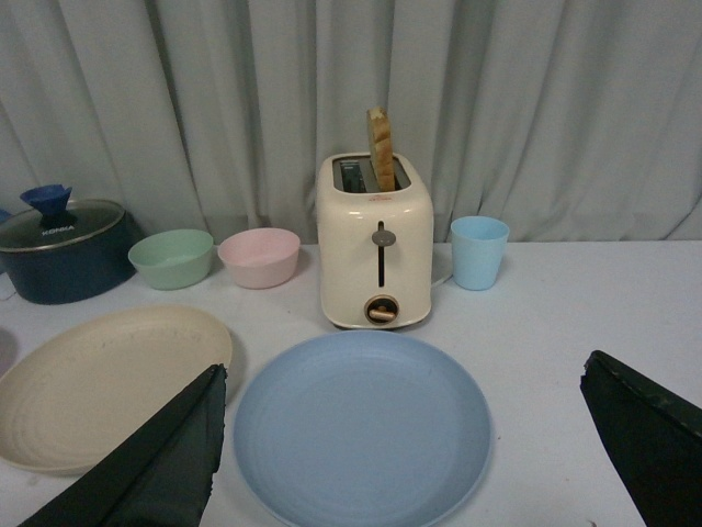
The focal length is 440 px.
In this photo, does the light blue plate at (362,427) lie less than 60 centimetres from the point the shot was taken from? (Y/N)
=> Y
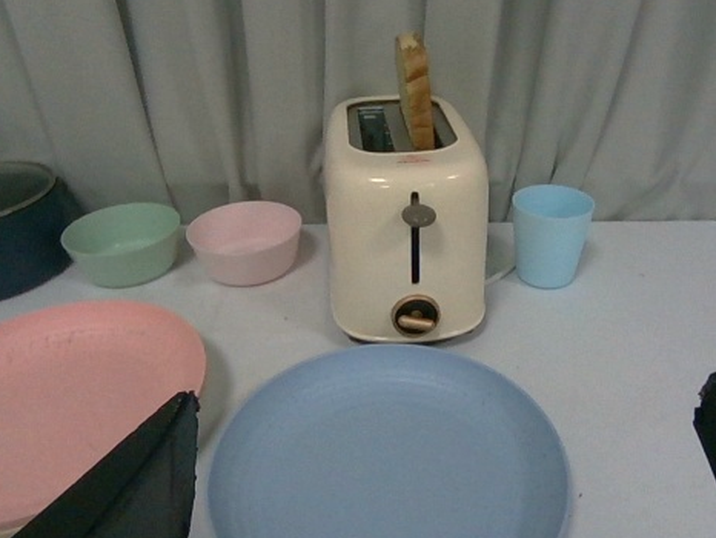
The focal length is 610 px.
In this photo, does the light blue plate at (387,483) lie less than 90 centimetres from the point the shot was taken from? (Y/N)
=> Y
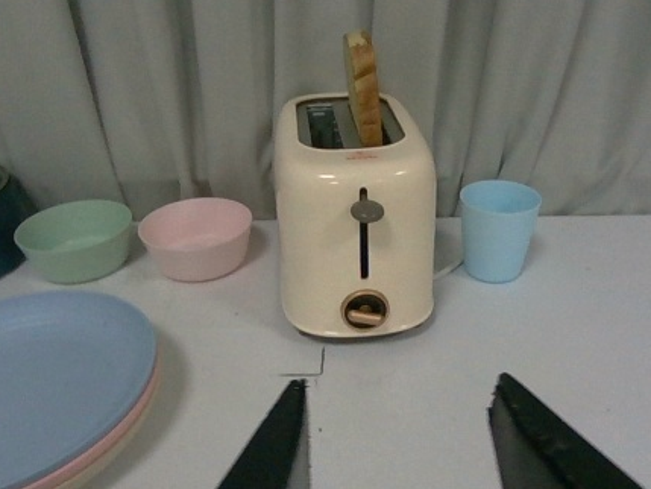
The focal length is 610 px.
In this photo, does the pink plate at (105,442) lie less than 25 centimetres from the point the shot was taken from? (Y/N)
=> N
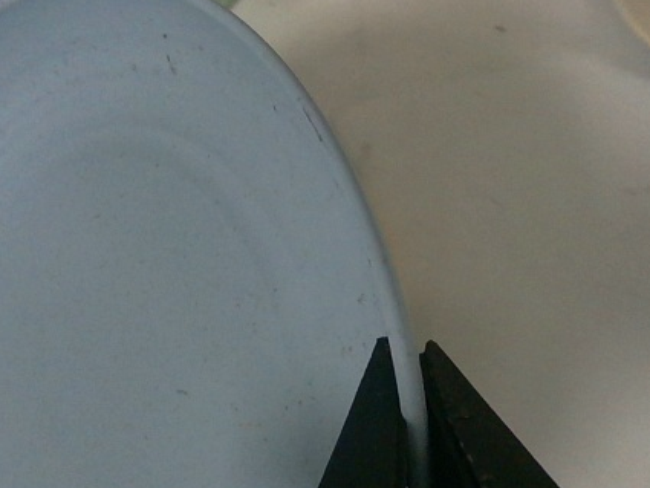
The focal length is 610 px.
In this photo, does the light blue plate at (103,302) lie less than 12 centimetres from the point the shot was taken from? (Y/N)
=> N
